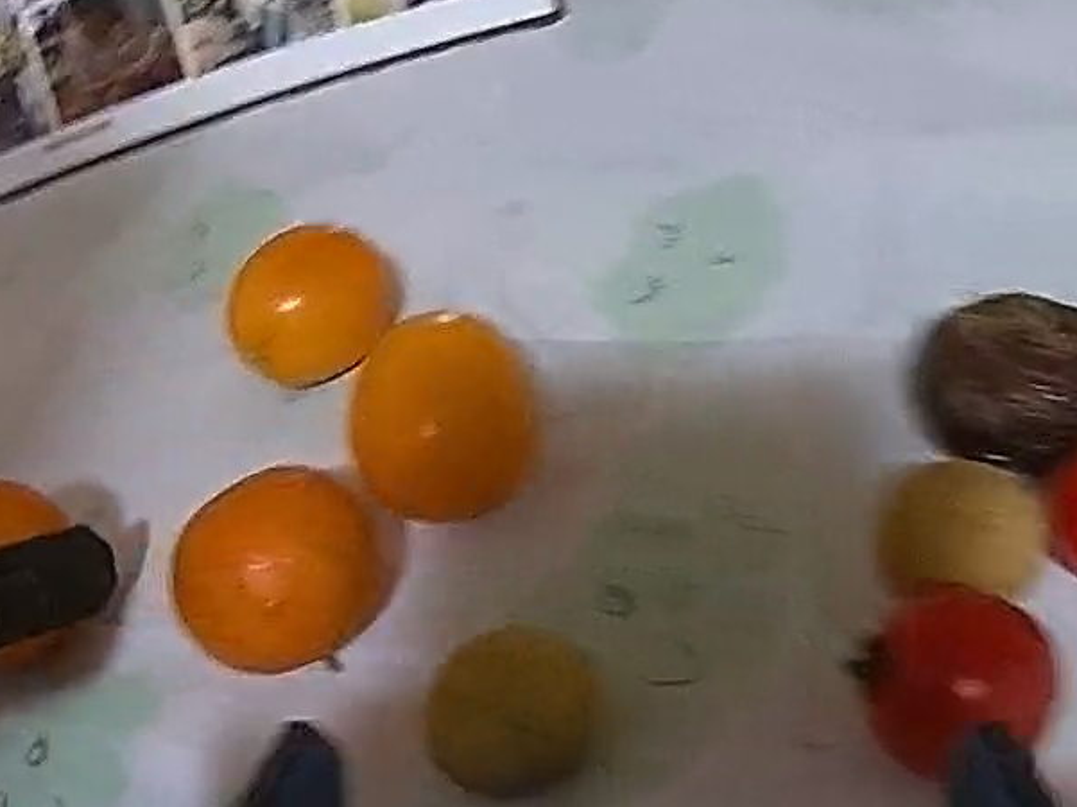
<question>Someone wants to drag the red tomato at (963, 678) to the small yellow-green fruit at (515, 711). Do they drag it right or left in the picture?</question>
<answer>left</answer>
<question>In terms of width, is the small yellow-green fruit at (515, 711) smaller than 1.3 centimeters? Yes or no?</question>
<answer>No</answer>
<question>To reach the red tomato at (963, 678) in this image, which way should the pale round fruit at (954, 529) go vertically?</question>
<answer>down</answer>
